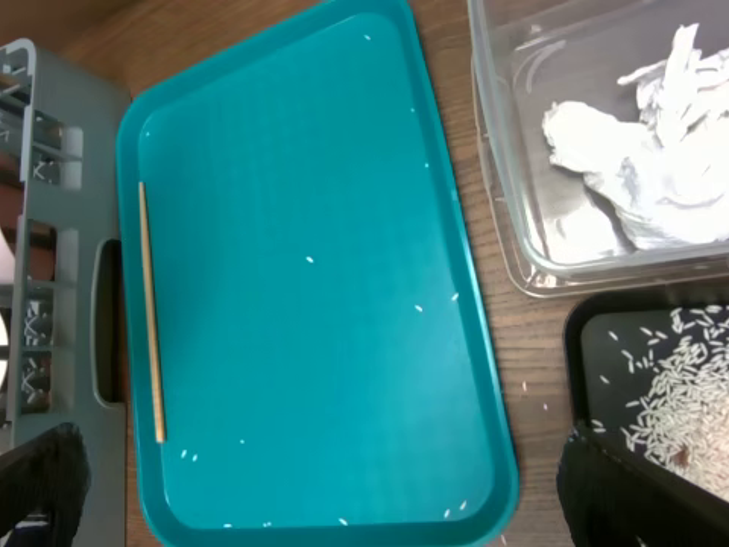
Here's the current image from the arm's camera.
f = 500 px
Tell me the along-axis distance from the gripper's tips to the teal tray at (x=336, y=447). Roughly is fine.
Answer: 0.20 m more.
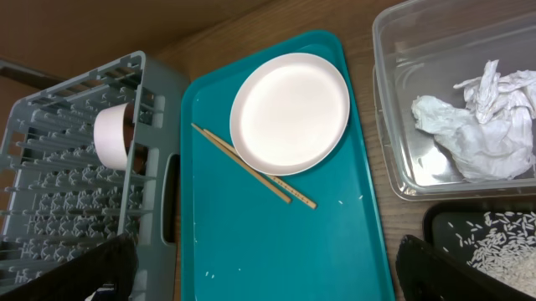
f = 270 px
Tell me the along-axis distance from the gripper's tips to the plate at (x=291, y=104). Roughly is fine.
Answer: 0.33 m more.
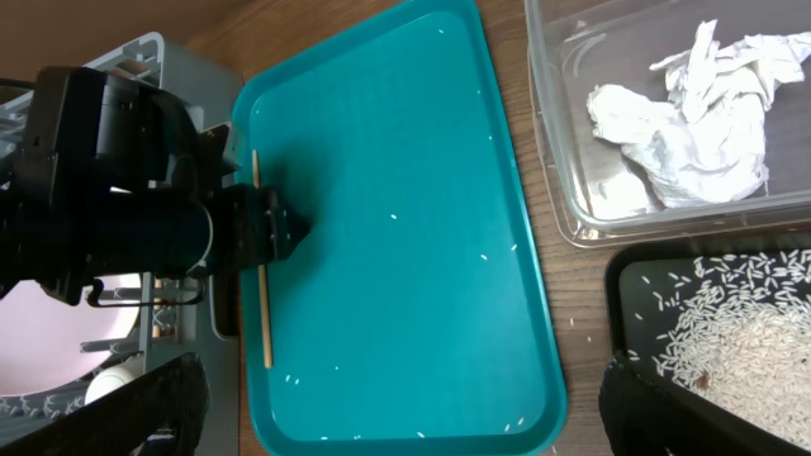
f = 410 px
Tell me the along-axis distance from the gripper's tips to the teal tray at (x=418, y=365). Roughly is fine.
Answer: 0.20 m more.
